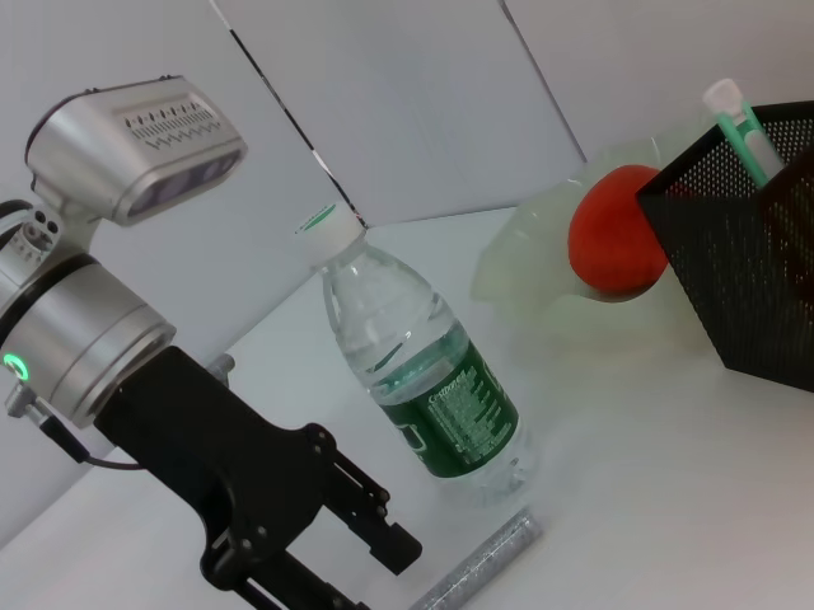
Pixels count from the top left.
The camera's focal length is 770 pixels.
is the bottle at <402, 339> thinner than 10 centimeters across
Yes
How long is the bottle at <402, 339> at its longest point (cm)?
About 17.9 centimeters
